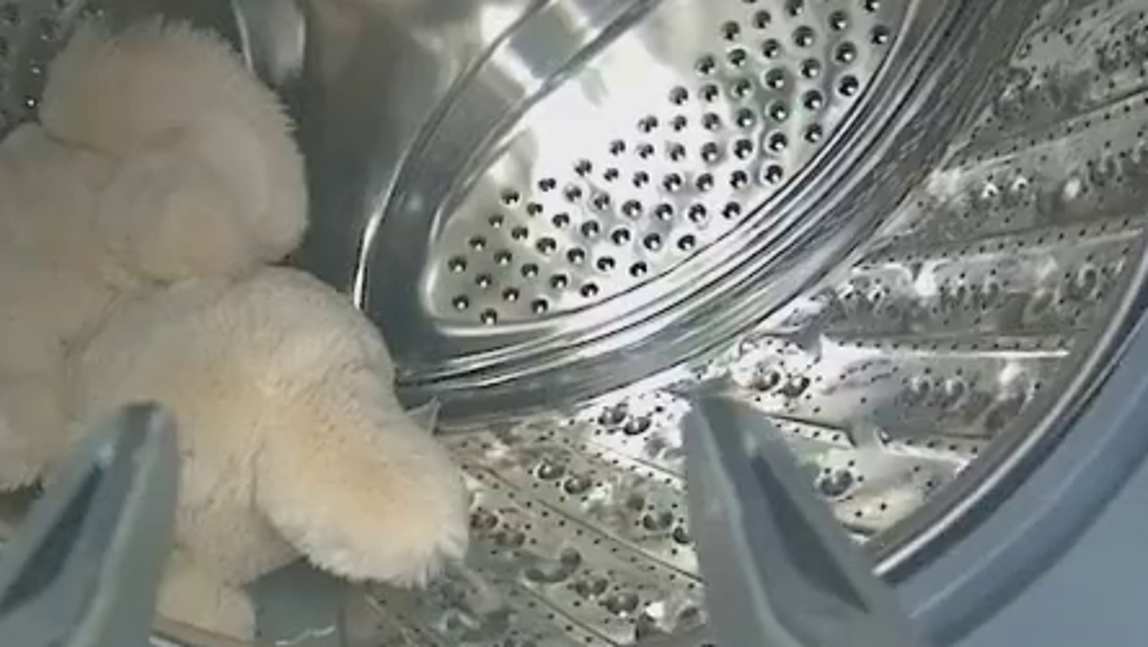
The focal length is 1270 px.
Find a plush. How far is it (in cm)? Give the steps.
Position in the image: (107, 296)
Opposite edges: (39, 112), (263, 575)
Apparent size = √((263 − 39)² + (575 − 112)²) = 514 px
Real size ≈ 20.0 cm
Distance from the camera = focal length × real size / apparent size = 1270 × 20.0 / 514 = 49.4 cm
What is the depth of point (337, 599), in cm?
44.8
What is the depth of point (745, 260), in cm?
62.9
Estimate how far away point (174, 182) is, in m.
0.47
